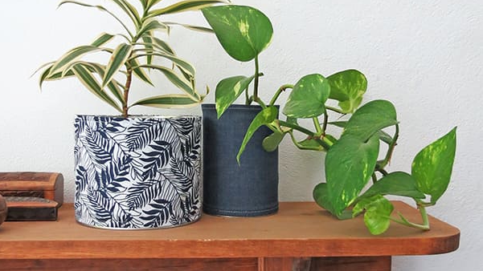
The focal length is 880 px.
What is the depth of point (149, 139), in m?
0.921
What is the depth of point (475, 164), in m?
1.130
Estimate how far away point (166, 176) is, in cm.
93.1
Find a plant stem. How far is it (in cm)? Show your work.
Pixel: (126, 91)
Edge pixels: (124, 117), (128, 66)
Apparent span = sqrt((128 - 124)^2 + (117 - 66)^2) = 51 px
Physical span: about 5.5 cm
Distance = focal length * physical span / apparent span = 880 * 5.5 / 51 = 94.9 cm
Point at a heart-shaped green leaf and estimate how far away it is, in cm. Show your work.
Pixel: (349, 168)
Edge pixels: (334, 211), (361, 139)
Apparent span = sqrt((361 - 334)^2 + (211 - 139)^2) = 77 px
Physical span: about 7.5 cm
Distance = focal length * physical span / apparent span = 880 * 7.5 / 77 = 85.7 cm
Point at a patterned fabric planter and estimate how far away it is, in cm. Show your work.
Pixel: (137, 171)
Edge pixels: (75, 171), (200, 171)
Apparent span = 200 - 75 = 125 px
Physical span: about 13.2 cm
Distance = focal length * physical span / apparent span = 880 * 13.2 / 125 = 92.9 cm
